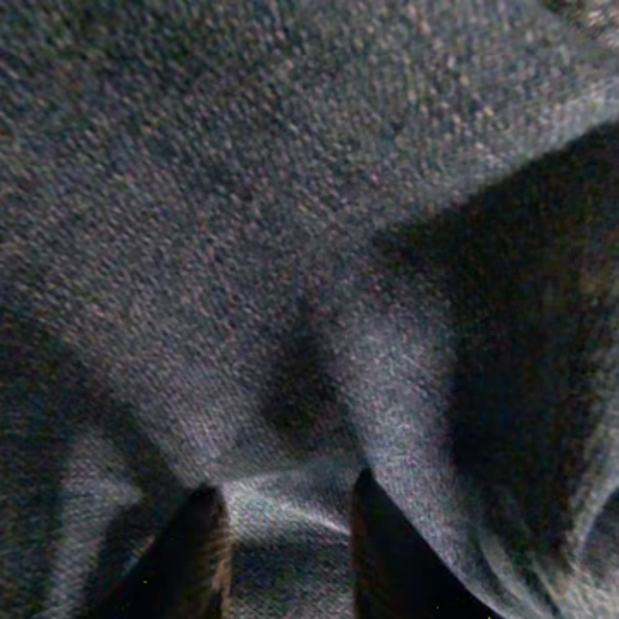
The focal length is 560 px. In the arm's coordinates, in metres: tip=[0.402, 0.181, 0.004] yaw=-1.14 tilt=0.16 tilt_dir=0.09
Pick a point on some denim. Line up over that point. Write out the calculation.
Denim: at (370, 265)
Going straight down, the gripper lands at: (287, 487)
Gap right in the image ≈ 0.010 m
Gap up in the image ≈ 0.044 m
Image right, in the arm's axes = (cos(yaw), sin(yaw)) = (cos(-1.14), sin(-1.14)) = (0.418, -0.909)
Image up, in the arm's axes = (-sin(yaw), cos(yaw)) = (0.909, 0.418)
Move = gap right · image right + gap up · image up = 0.010 · (0.418, -0.909) + 0.044 · (0.909, 0.418) = (0.044, 0.009) m
Target = tip + move = (0.402, 0.181) + (0.044, 0.009) = (0.446, 0.190) m
Length of the move = √(0.044² + 0.009²) = 0.045 m
Lined up to begin with (within 0.02 m)? 0.045 ≥ 0.02, so no
